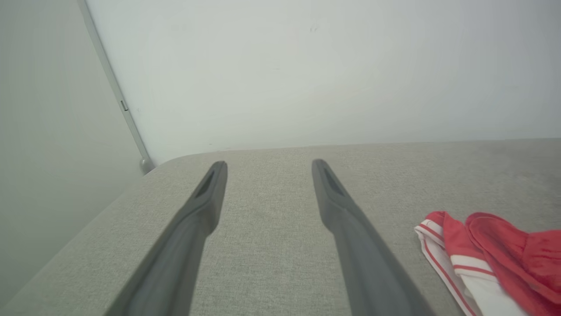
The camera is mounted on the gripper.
### How far into the scene is the garment located at (481, 259), counting from the camera?
1. 3.5 in 2. 7.2 in
2

### Report the depth difference of the surface at (287, 19) with respect to the surface at (466, 299).
1. 15.4 in 2. 8.0 in
1

### Of the two, the surface at (180, 258) and the surface at (336, 88), which is closest to the camera?
1. the surface at (180, 258) 2. the surface at (336, 88)
1

### Estimate depth: the surface at (210, 276).
1. 9.2 in 2. 19.9 in 3. 4.2 in 4. 43.4 in
1

### What distance separates the surface at (300, 206) from the camera?
1. 12.3 in 2. 46.4 in 3. 23.9 in
1

### What's the distance to the surface at (318, 230) from the camera position?
1. 5.2 in 2. 2.5 in 3. 10.7 in
3

